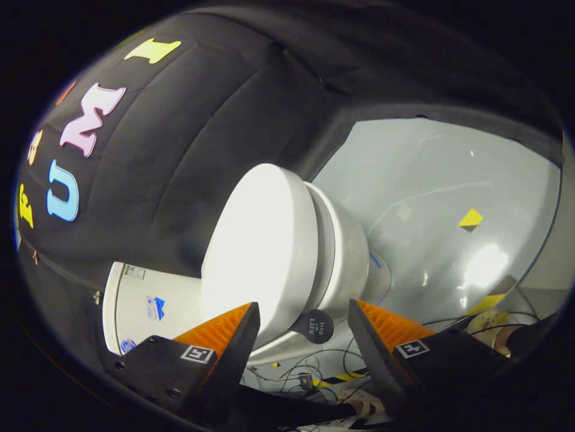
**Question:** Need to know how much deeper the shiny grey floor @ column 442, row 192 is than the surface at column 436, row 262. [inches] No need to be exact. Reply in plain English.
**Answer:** 2 inches farther.

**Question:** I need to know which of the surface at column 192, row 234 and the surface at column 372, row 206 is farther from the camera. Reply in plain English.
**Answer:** That would be the surface at column 192, row 234.

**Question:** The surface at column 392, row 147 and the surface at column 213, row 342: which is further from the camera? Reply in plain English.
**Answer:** That would be the surface at column 392, row 147.

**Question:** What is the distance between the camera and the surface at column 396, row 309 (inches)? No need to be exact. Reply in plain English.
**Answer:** Roughly 15 inches from the viewpoint.

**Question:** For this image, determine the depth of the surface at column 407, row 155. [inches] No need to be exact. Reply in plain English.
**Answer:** Depth: 21 inches.

